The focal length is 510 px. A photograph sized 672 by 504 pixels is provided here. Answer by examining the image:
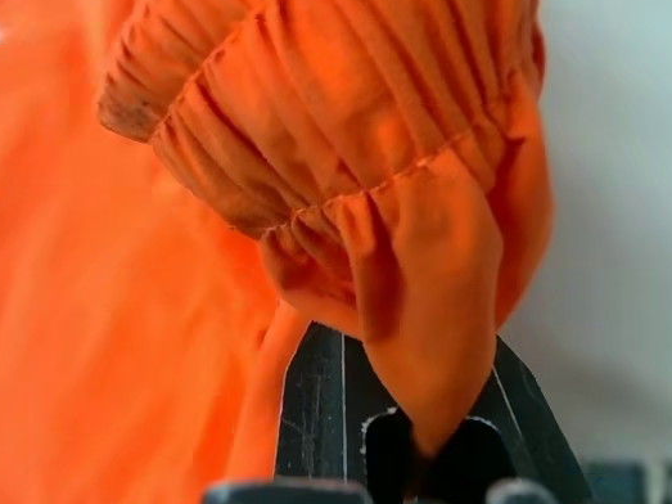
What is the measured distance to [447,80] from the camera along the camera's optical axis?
0.059m

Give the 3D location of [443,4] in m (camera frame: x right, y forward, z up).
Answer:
(0.012, 0.057, 0.028)

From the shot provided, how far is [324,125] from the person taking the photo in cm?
6.0

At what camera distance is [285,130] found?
0.063 metres

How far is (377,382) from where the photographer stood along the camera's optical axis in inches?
2.42

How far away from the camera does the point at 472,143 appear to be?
0.060 meters

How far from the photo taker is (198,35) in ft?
0.218

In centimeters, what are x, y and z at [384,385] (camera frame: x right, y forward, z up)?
(0.6, 6.2, -1.6)

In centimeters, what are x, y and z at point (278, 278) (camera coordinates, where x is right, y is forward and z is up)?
(-0.8, 7.3, -0.4)

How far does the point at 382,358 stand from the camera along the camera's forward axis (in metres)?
0.062

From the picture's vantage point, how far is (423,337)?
60mm

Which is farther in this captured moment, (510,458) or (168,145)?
(168,145)

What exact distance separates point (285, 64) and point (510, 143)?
29 millimetres

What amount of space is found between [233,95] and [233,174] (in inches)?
0.43

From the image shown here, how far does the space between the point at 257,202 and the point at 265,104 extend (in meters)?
0.015

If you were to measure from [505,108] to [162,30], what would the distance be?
0.046 m

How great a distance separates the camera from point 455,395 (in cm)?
6.0
